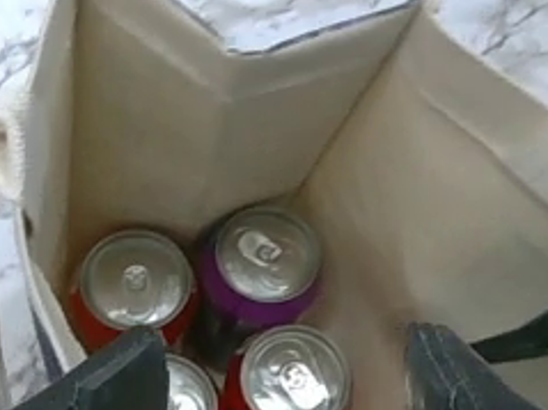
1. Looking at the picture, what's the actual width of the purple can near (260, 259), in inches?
2.8 in
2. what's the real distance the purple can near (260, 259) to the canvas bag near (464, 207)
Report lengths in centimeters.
15.1 cm
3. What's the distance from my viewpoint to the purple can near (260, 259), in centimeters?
46.5 cm
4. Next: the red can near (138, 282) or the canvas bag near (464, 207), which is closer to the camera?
the canvas bag
